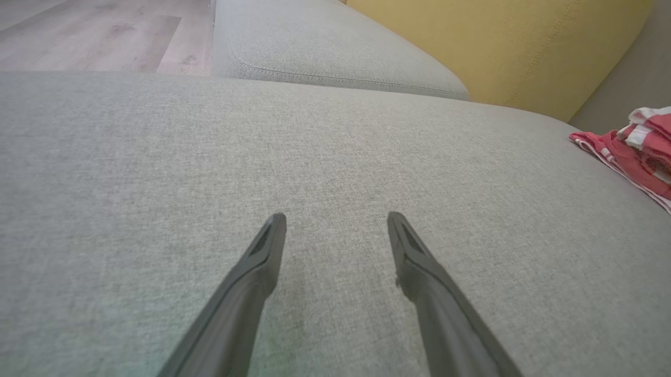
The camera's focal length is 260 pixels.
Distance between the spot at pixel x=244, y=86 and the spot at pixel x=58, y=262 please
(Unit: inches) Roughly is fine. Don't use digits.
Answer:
Eight inches.
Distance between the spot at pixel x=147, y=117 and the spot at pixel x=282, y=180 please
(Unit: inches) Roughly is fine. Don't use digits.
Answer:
Four inches.
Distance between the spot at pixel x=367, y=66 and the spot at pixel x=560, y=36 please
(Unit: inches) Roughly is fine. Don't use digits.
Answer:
Sixteen inches.
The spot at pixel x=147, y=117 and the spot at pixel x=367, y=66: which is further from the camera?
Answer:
The spot at pixel x=367, y=66.
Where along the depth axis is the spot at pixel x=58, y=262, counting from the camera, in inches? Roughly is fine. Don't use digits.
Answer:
Four inches.
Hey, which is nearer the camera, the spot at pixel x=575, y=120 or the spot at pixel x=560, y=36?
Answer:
The spot at pixel x=560, y=36.
